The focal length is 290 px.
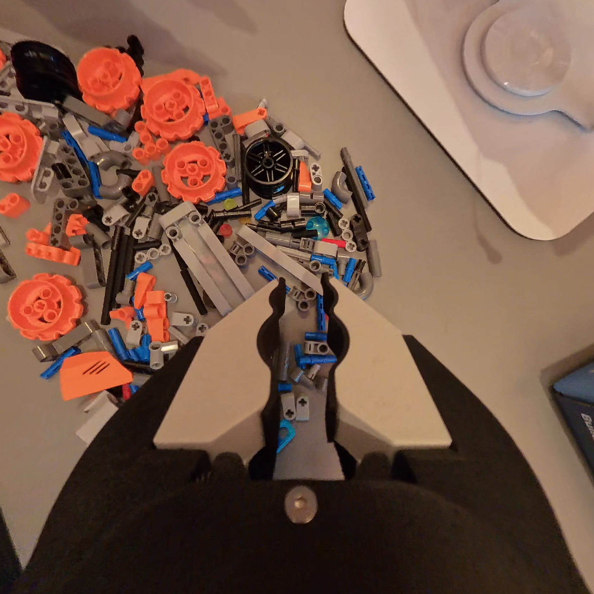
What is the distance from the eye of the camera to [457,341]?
0.184 metres

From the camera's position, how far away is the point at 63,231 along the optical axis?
0.592 ft

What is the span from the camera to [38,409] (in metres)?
0.175

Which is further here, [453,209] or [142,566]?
[453,209]

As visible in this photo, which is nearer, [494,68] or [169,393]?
[169,393]

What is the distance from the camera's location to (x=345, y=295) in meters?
0.115

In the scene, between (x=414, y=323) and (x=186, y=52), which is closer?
(x=414, y=323)

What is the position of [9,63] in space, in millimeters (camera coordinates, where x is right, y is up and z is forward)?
(-183, 148, 193)

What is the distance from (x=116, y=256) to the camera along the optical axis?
0.183 m

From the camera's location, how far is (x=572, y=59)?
203 mm

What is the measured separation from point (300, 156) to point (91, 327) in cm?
16.9

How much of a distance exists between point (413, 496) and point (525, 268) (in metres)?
0.203

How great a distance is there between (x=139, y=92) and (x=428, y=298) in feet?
0.778

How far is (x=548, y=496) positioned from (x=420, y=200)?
20.8 cm

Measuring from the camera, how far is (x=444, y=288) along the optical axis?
189mm

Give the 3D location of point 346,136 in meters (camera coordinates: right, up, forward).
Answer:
(0.034, 0.110, 0.201)

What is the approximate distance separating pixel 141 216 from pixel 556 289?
27.9cm

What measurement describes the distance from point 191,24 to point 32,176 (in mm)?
149

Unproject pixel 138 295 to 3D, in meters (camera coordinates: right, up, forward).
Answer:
(-0.097, 0.001, 0.177)

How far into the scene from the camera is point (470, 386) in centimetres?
18.1

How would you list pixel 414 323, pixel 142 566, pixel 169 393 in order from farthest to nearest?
pixel 414 323 → pixel 169 393 → pixel 142 566

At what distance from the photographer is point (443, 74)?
0.204 metres

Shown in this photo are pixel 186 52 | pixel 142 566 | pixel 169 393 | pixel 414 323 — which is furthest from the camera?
pixel 186 52
